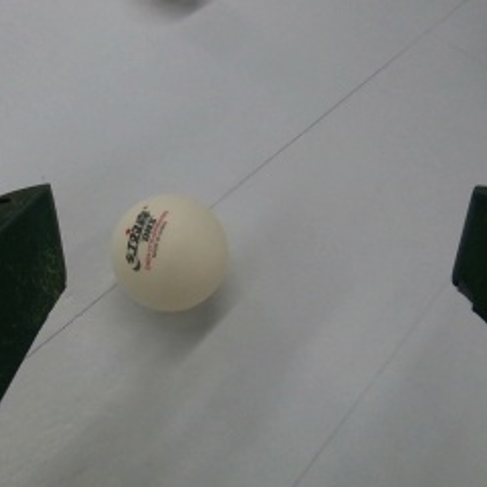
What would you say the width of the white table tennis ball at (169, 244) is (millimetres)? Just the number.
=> 37
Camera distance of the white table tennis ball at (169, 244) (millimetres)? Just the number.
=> 134
